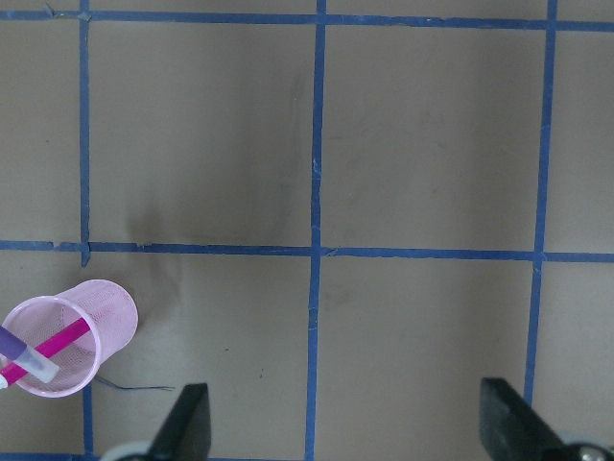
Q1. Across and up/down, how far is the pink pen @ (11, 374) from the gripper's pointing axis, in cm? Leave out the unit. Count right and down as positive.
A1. (-25.7, 8.3)

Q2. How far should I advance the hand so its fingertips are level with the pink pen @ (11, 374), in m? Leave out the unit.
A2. 0.196

